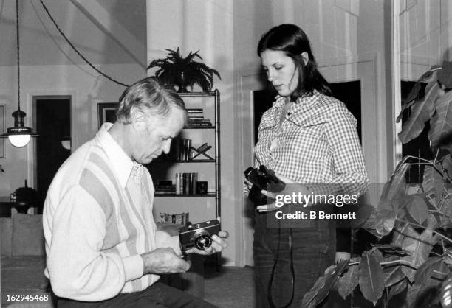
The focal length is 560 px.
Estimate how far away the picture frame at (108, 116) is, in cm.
794.1
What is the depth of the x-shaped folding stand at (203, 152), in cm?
543.8
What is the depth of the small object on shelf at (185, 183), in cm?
539.1
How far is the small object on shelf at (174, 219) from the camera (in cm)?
537.5
